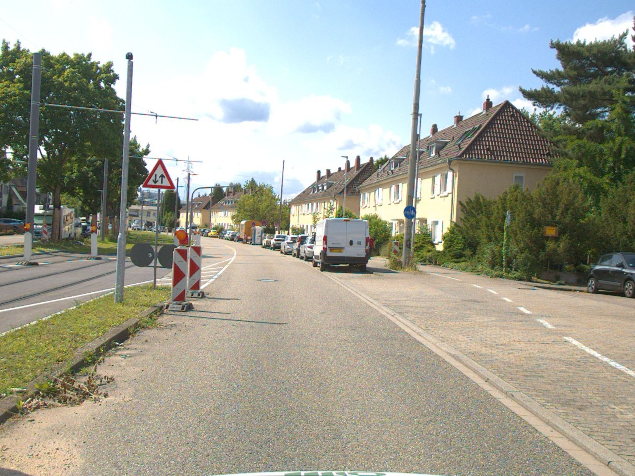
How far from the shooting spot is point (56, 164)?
42.4 metres

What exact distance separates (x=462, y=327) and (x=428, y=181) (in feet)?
111

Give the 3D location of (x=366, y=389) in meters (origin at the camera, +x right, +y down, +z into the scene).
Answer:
(0.50, 1.46, 6.49)

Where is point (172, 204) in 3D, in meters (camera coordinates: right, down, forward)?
(-2.91, -0.63, 12.76)

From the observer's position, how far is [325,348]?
874 cm

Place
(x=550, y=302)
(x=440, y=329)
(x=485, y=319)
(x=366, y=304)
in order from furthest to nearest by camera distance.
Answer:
(x=550, y=302) > (x=366, y=304) > (x=485, y=319) > (x=440, y=329)

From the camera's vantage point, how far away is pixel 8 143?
3925 cm

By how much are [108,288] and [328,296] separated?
5909 mm

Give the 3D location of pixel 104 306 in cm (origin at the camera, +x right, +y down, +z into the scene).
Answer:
(-403, 122, 1201)

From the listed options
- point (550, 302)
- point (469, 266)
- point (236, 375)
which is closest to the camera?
point (236, 375)

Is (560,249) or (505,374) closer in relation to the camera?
(505,374)

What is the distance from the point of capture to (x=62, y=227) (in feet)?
146

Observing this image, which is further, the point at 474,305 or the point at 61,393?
the point at 474,305

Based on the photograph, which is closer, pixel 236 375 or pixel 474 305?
pixel 236 375

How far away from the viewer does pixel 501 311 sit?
562 inches

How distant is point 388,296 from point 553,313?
173 inches

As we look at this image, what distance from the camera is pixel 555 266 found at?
33.8 m

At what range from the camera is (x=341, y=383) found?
680 centimetres

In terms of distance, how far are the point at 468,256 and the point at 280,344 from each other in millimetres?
27003

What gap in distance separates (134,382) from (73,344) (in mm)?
1859

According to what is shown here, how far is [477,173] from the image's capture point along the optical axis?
128ft

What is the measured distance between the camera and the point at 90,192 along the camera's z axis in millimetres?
64656

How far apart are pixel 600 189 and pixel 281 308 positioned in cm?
2353
